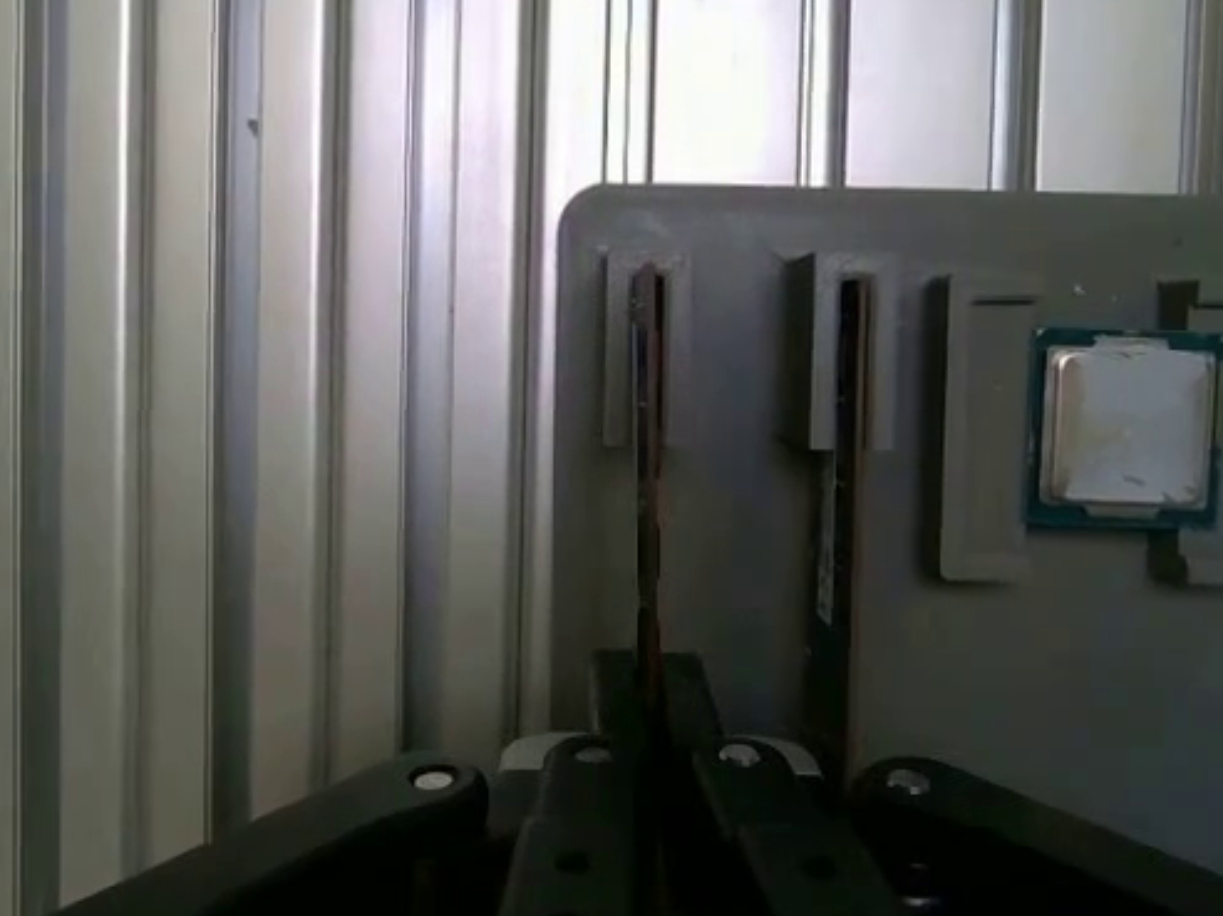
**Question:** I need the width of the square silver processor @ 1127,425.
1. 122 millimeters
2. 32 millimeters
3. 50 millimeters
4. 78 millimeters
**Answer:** 2

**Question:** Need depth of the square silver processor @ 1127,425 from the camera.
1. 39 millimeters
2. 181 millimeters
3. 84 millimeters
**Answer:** 2

